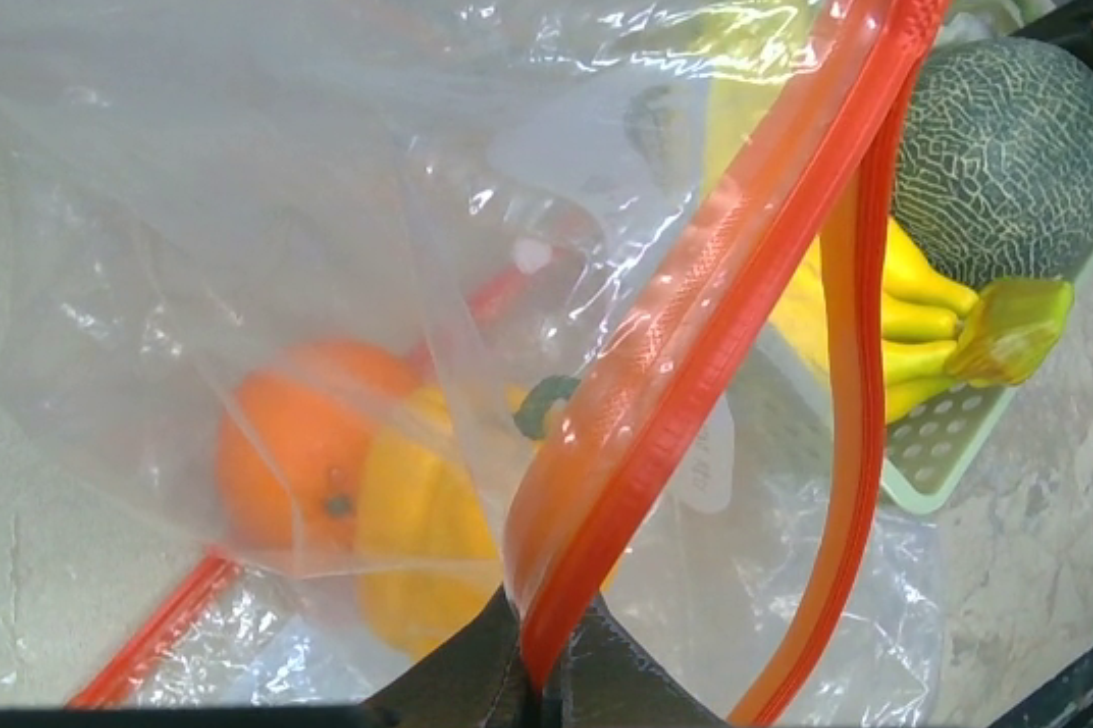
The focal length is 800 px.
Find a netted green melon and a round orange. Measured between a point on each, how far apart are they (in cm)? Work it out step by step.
Netted green melon: at (1014, 153), depth ≈ 32.2 cm
Round orange: at (288, 463), depth ≈ 27.4 cm
Offset across the image ≈ 30.5 cm
Depth offset = 32.2 - 27.4 = 4.8 cm
Total distance = √(offset across the image² + depth offset²) = √(30.5² + 4.8²) = 30.9 cm
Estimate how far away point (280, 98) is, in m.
0.299
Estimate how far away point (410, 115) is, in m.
0.308
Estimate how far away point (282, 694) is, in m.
0.292
